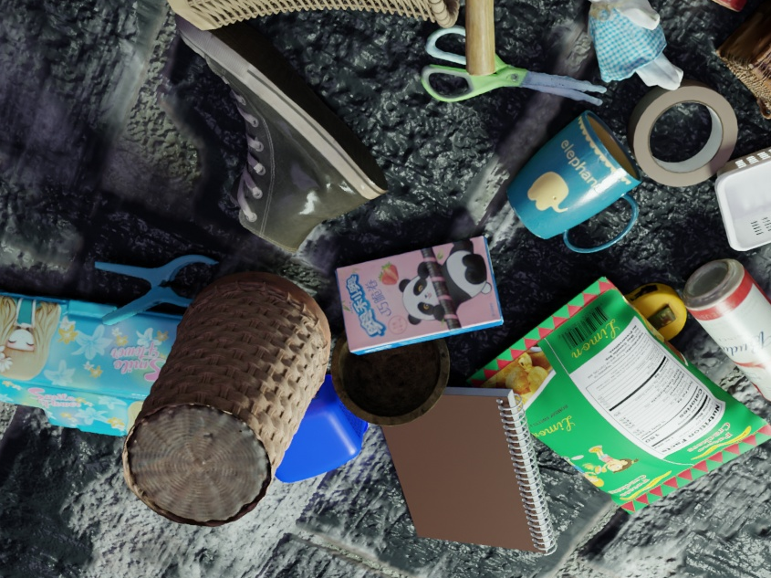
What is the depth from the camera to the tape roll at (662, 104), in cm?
77.4
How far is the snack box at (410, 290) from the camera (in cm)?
82.8
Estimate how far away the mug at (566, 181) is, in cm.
76.9
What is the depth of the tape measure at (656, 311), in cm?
85.8
